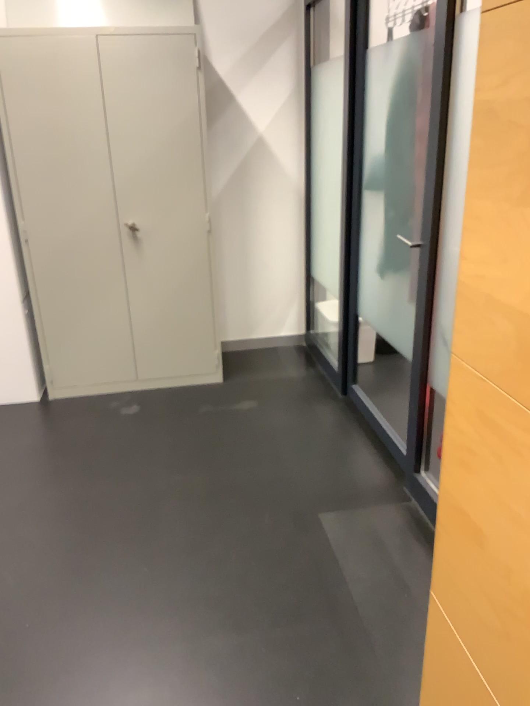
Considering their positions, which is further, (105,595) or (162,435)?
(162,435)

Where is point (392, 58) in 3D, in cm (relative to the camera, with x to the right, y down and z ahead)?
(72, -161, 331)

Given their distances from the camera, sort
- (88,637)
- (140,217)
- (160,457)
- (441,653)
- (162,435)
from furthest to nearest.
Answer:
1. (140,217)
2. (162,435)
3. (160,457)
4. (88,637)
5. (441,653)

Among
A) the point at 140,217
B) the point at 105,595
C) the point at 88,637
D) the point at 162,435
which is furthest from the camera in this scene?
the point at 140,217

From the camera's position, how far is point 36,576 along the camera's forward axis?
6.65 feet

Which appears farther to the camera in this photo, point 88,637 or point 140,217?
point 140,217

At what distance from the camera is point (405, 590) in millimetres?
1935

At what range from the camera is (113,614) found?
186cm

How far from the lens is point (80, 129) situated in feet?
9.67

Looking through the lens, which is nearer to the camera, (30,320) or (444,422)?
(444,422)

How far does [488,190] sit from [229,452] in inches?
84.0

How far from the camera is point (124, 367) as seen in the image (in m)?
3.43

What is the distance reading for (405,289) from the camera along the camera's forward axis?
2436 mm

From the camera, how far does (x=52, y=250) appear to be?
314 cm

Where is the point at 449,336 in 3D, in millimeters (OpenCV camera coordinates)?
(628, -30, 2000)

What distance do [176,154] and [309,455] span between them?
1.67m

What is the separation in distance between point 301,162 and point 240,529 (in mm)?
2382

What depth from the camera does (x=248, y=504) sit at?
2.39m

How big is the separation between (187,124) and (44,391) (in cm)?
168

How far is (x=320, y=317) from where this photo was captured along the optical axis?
4008mm

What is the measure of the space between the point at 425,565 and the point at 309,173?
254 centimetres

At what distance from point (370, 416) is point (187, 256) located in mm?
1308

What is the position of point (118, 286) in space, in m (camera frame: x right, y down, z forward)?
(-0.80, -0.32, 3.26)
